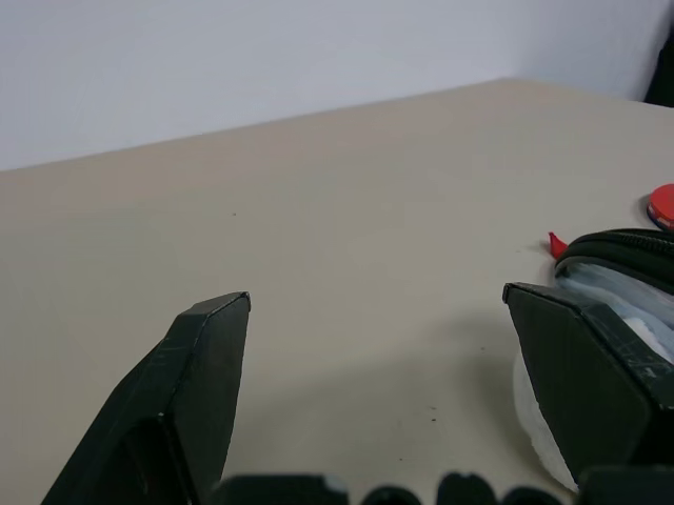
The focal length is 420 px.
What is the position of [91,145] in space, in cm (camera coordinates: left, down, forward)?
(32.2, -14.8, 54.0)

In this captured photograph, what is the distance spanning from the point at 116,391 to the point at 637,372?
0.079m

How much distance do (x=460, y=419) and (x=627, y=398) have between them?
0.499ft

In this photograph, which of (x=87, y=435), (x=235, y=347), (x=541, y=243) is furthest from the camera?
(x=541, y=243)

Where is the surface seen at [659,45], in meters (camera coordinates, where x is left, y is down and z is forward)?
(-0.828, -0.542, 1.036)

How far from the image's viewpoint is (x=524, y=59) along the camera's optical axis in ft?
2.836

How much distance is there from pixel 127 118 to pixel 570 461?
0.614 meters

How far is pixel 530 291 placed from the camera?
0.095 metres

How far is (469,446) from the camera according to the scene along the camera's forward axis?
0.190 m

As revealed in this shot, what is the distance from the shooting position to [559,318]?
0.080 m

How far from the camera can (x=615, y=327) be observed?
71mm

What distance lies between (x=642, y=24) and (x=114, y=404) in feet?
4.358

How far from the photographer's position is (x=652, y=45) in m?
1.028

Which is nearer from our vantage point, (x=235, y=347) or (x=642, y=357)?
(x=642, y=357)

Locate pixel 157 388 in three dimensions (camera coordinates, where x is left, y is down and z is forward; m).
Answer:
(0.027, 0.020, 0.062)

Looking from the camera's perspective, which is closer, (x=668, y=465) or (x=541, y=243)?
(x=668, y=465)

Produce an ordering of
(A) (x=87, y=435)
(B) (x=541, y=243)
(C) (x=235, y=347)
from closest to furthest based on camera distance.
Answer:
1. (A) (x=87, y=435)
2. (C) (x=235, y=347)
3. (B) (x=541, y=243)

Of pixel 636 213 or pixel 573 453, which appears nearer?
pixel 573 453

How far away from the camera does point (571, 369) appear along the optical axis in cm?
7.5

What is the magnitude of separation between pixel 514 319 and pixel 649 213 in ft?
1.206

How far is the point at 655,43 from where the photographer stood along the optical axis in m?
1.026

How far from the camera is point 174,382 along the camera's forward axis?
6.3cm

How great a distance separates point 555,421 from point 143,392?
2.96 inches
